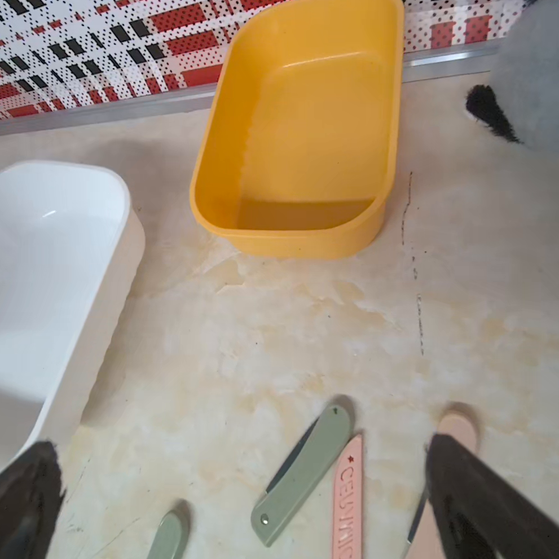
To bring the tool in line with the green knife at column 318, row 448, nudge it right.
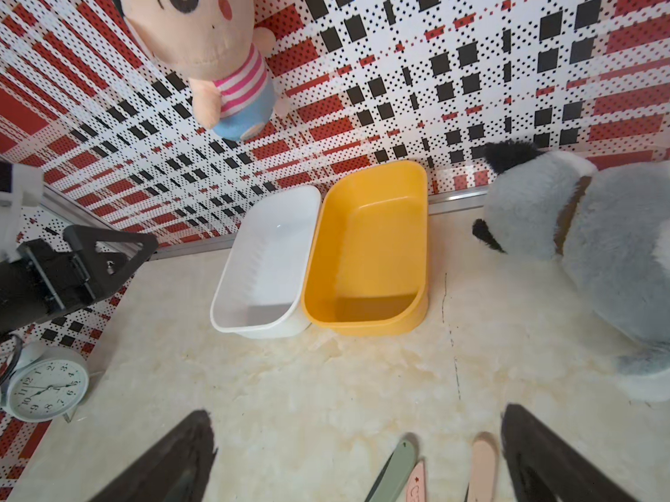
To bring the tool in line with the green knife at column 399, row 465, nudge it right.
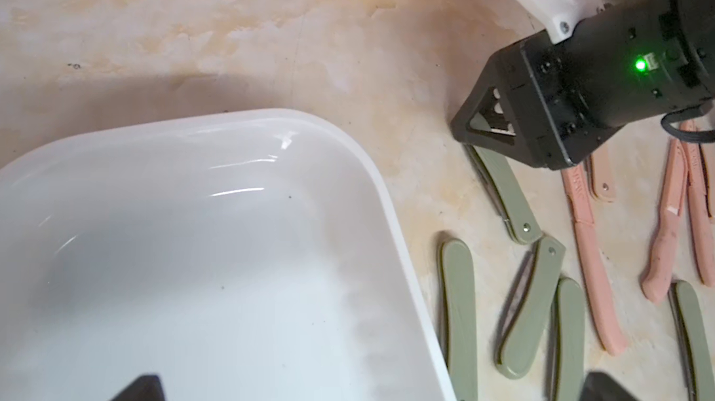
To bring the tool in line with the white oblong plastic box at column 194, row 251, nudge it left.
